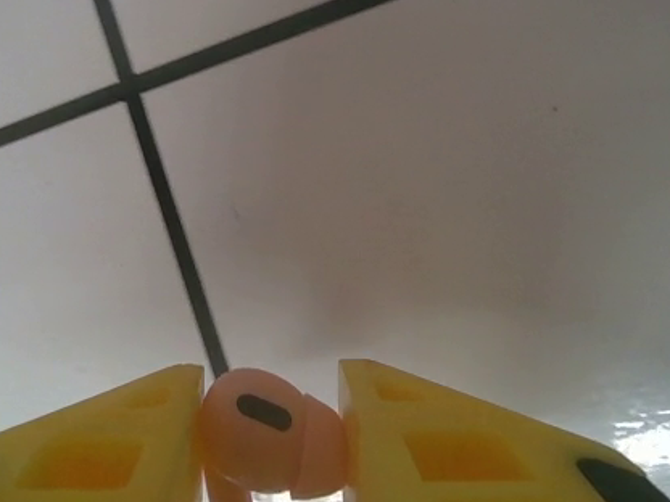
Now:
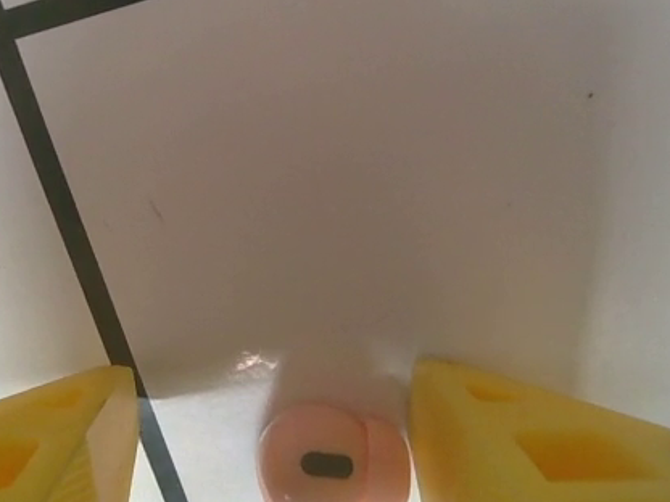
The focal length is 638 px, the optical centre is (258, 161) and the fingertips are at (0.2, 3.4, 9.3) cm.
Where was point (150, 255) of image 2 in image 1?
[233, 254]
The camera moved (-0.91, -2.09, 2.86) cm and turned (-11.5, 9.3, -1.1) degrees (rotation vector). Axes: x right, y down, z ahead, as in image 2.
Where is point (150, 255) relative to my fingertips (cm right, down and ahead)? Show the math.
Match in image 1: (233, 254)
Lens distortion: small
Without the rotation = (233, 254) rotated by (11.5, -9.3, 1.1) degrees = (127, 124)
Shift in y = 124 − 255 = -131 px
Pixels from centre = 124 − 161 = -37 px
Depth = (focal length × move down − pixels from centre × move ahead) ÷ shift = (638 × (-2.09) − (-37) × 2.86) ÷ (-131) = (-1333.42 − (-105.82)) ÷ (-131) = -1227.6 ÷ (-131) = 9.4 cm
Right of the camera = (x − centre x) × depth ÷ focal length = (150 − 258) × 9.4 ÷ 638 = -1.6 cm
Down from the camera = (y − centre y) × depth ÷ focal length = (255 − 161) × 9.4 ÷ 638 = 1.4 cm
Offset = (right, down, depth) − fingertips = (-1.6, 1.4, 9.4) − (0.2, 3.4, 9.3) = (-1.8, -2.0, 0.1) cm
Between the fingers? no
